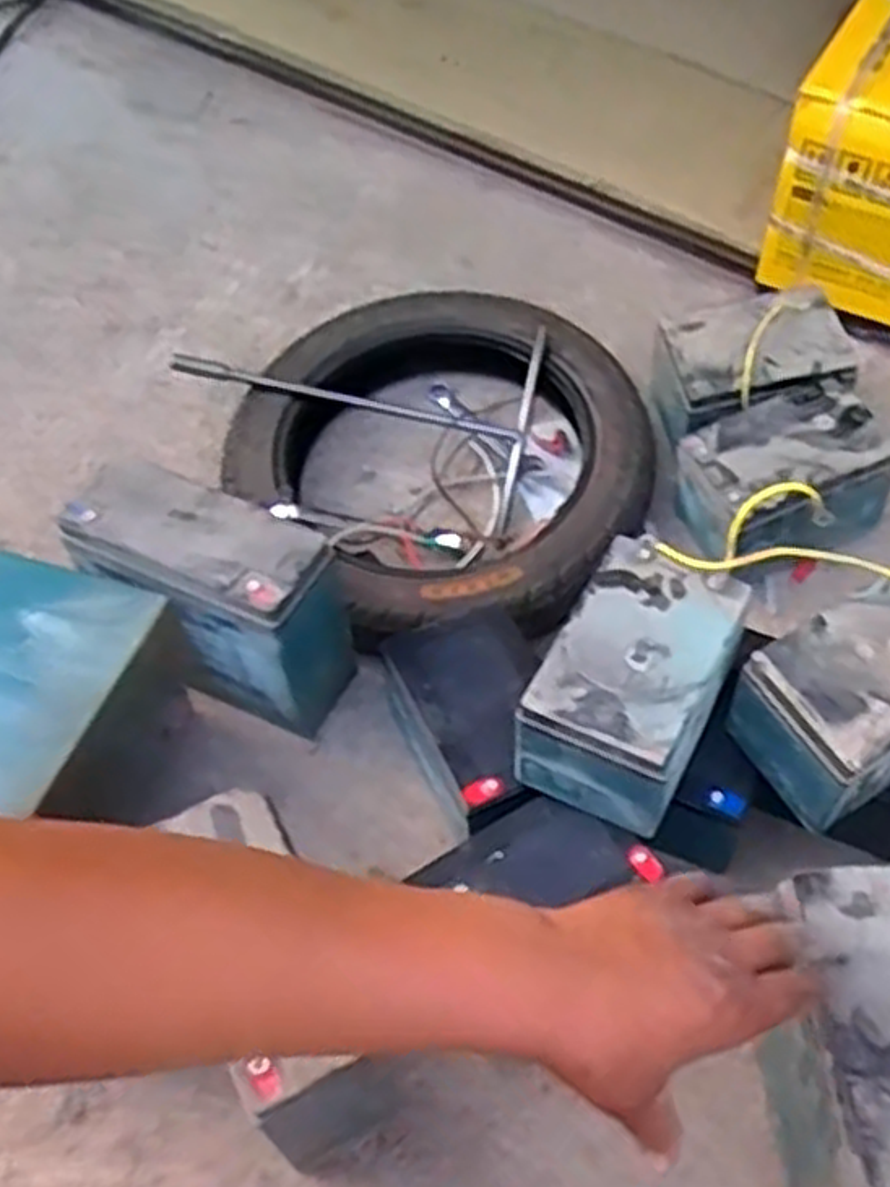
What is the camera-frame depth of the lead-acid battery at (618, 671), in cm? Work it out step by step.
Edges: (676, 566), (566, 805)
Real span across the view ≈ 17.0 cm
Span in the image = √((676 - 566)² + (805 - 566)²) = 263 px
Focal length ≈ 1110 px
Depth = focal length × real span / span in the image = 1110 × 17.0 / 263 = 71.7 cm
